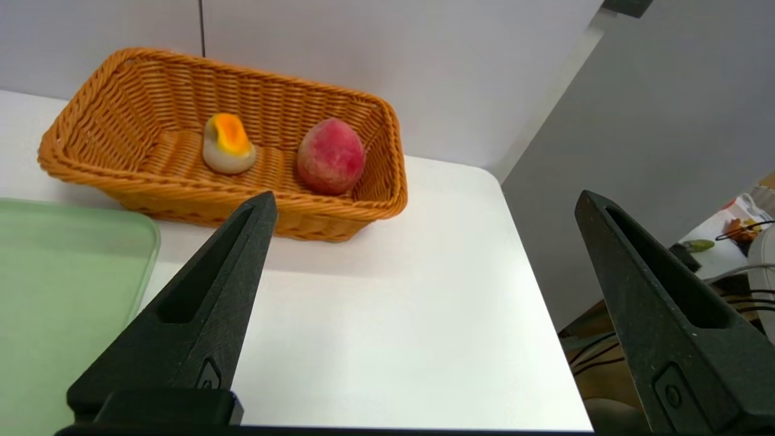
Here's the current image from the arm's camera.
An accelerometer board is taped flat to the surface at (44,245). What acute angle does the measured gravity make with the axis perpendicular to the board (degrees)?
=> around 1 deg
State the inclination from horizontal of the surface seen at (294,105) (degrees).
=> around 73 deg
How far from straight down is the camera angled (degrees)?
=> around 45 deg
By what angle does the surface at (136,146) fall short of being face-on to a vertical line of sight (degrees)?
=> around 62 deg
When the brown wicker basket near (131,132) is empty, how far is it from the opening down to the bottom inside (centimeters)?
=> around 7.8 centimeters
